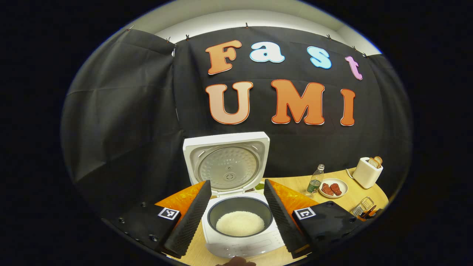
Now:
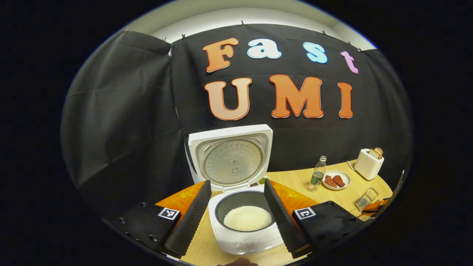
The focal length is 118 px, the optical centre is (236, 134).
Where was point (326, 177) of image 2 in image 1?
[324, 185]
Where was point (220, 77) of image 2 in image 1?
[221, 79]
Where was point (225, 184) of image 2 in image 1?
[219, 189]
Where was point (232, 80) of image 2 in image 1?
[234, 83]
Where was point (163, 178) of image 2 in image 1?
[159, 179]
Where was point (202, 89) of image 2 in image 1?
[203, 92]
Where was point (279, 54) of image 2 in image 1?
[282, 58]
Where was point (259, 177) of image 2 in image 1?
[255, 183]
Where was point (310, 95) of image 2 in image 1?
[312, 101]
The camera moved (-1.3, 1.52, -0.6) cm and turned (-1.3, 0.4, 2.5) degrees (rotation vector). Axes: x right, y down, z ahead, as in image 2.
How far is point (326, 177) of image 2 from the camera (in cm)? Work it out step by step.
Match in image 1: (324, 185)
Lens distortion: too large to triangulate
Depth ≈ 48.5 cm
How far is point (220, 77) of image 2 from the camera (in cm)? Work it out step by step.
Match in image 1: (221, 79)
Lens distortion: too large to triangulate
Depth ≈ 72.3 cm
